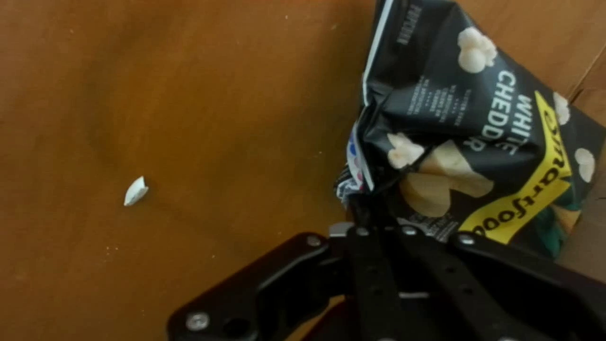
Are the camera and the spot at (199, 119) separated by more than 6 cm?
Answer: yep
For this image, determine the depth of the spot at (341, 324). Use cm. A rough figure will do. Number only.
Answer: 9
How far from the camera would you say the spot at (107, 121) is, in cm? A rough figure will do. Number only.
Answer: 13
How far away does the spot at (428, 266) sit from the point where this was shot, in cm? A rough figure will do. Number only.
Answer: 10
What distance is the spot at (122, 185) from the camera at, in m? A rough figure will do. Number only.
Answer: 0.14
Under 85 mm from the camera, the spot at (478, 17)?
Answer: nope
